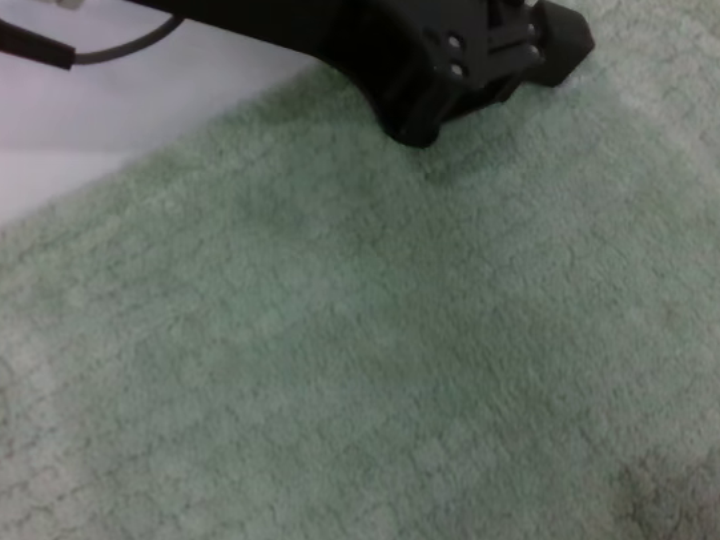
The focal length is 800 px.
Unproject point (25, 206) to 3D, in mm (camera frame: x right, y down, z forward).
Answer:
(-96, -18, 238)

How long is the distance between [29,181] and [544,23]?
0.512 feet

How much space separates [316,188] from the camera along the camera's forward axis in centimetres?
23.8

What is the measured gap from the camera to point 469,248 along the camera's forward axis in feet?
0.756

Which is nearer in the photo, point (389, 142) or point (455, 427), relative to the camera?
point (455, 427)

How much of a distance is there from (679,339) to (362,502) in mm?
97

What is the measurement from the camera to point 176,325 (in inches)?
8.78

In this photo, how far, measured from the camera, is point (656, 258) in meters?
0.228

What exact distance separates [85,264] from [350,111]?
0.293 ft

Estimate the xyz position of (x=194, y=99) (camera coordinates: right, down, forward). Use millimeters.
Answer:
(-51, -53, 252)

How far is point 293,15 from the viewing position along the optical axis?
20.2 centimetres

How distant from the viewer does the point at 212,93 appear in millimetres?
252

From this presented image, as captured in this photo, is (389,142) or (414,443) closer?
(414,443)

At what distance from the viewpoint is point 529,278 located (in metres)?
0.227

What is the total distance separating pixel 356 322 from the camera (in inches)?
8.77

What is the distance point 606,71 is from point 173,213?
0.457 feet

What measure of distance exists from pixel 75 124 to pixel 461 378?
139mm

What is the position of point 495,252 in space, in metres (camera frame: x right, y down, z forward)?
(0.039, -0.005, 0.230)

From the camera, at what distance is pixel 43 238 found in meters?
0.233
